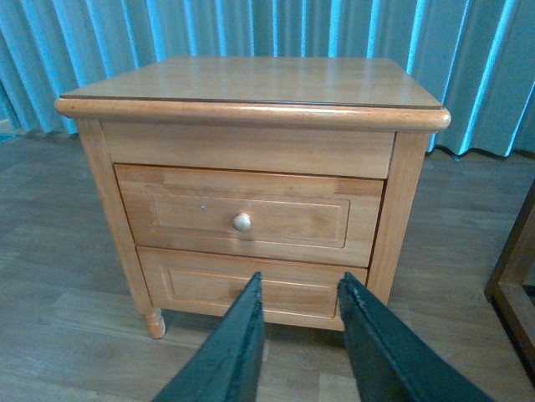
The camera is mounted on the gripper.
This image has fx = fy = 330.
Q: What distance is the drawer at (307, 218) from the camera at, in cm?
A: 46.6 cm
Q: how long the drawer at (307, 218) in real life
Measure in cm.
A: 37.1 cm
